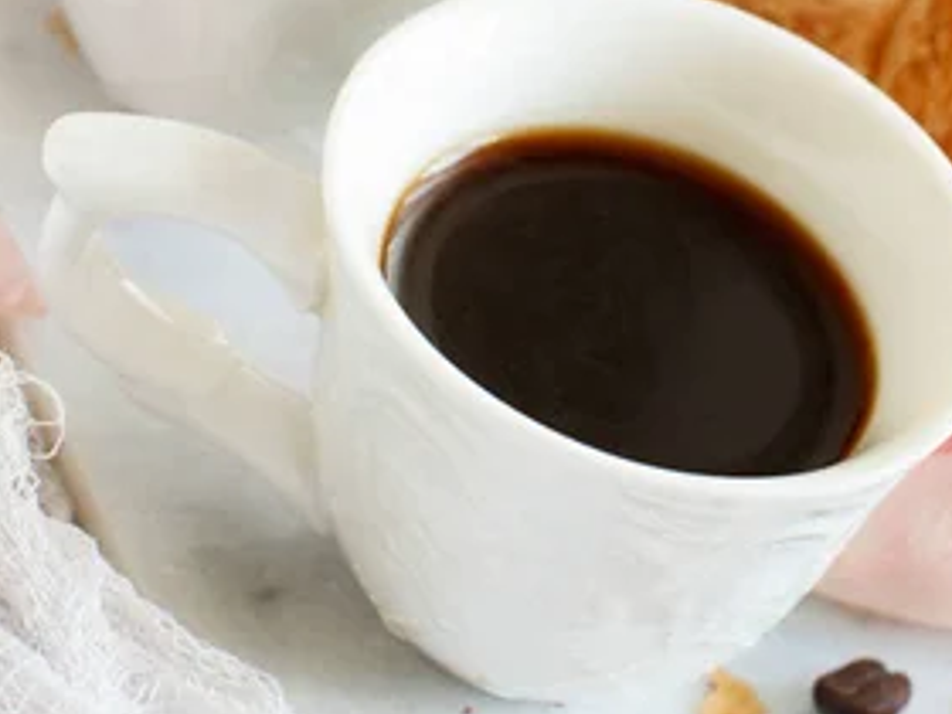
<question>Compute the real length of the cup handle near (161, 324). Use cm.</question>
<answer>About 4.1 centimetres, I think.</answer>
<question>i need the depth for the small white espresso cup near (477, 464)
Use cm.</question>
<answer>The small white espresso cup near (477, 464) sits about 33.1 centimetres away.</answer>
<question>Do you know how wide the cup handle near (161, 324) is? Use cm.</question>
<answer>It measures about 2.4 centimetres.</answer>
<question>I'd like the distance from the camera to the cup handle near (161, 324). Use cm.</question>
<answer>Roughly 35.5 centimetres from the viewpoint.</answer>
